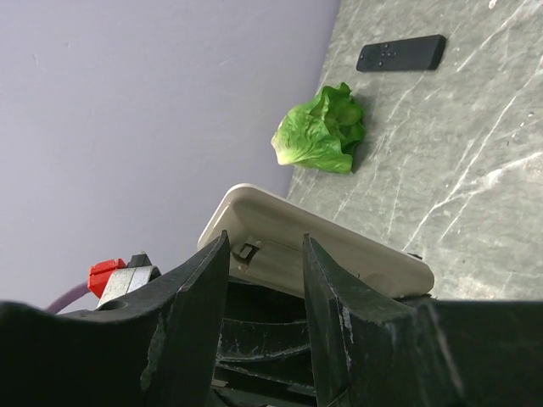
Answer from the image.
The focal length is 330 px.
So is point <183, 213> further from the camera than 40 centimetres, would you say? yes
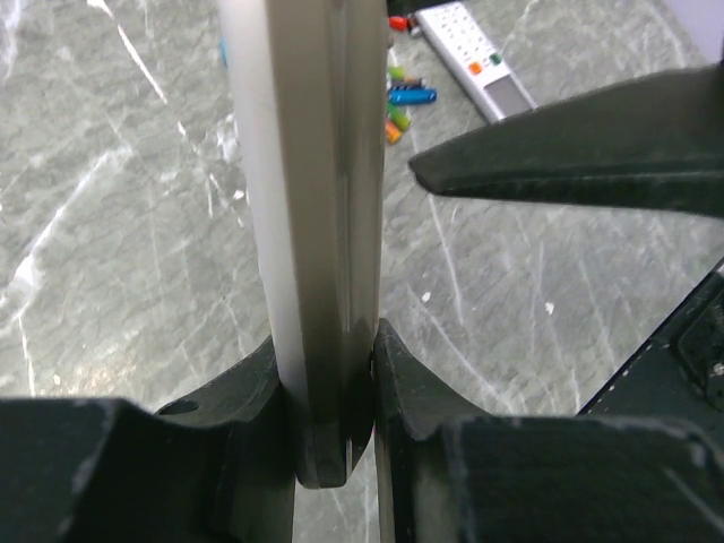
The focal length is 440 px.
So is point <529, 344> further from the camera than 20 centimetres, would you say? yes
